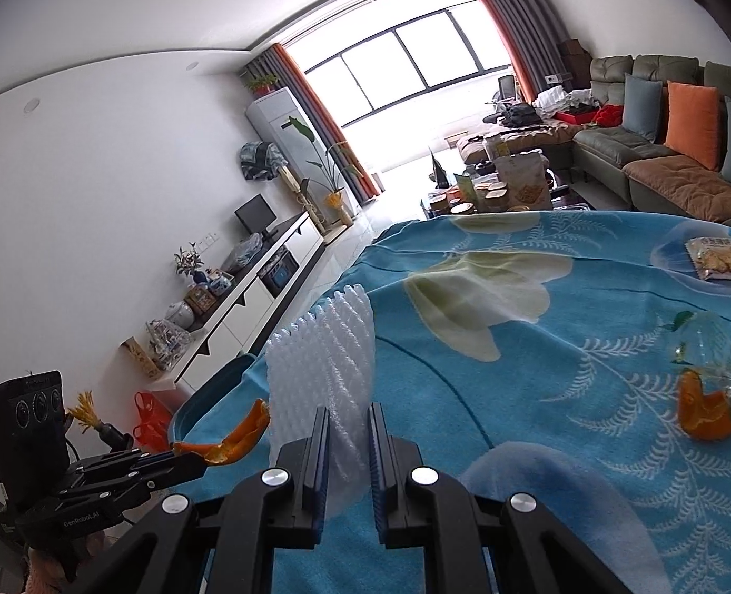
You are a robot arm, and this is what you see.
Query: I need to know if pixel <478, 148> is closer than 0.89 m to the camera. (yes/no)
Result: No.
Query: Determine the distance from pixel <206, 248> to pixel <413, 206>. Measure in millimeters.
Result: 1858 mm.
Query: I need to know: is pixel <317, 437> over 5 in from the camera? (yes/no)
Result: No.
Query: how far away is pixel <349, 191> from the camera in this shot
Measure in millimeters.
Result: 3503 mm.
